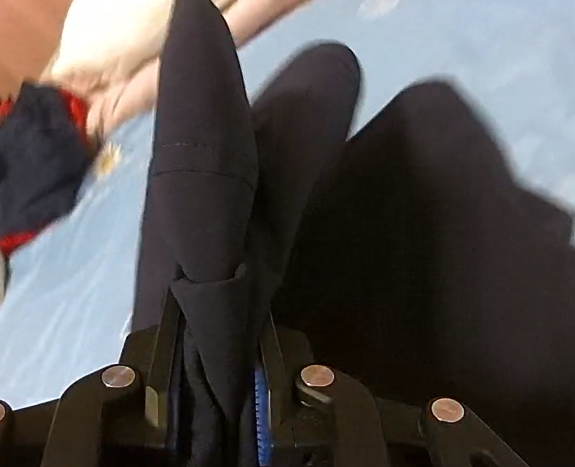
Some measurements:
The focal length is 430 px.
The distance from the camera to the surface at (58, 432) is 60 mm.
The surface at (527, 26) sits 262 mm from the camera.
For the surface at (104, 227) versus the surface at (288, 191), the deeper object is the surface at (104, 227).
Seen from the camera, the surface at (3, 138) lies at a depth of 557 mm.
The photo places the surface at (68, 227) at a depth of 569 mm.
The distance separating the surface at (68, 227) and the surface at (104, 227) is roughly 115 mm.
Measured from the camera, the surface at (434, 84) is 279 mm away.
